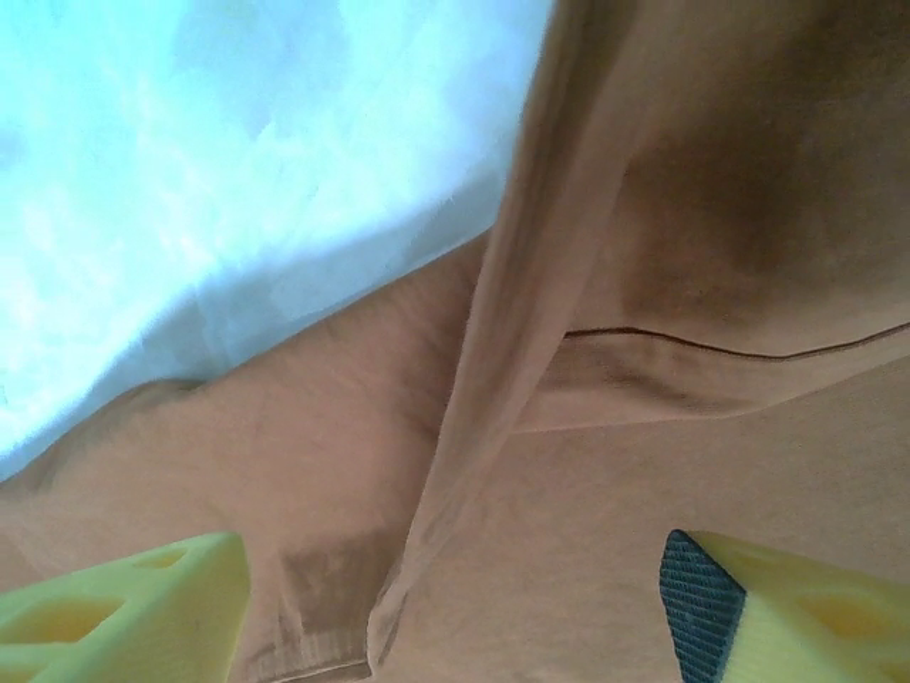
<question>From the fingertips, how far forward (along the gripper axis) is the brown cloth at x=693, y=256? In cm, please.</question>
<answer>approx. 7.0 cm</answer>
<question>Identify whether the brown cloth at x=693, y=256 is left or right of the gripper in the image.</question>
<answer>right</answer>
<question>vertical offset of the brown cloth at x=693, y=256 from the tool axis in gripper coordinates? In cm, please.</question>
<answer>up 3.1 cm</answer>
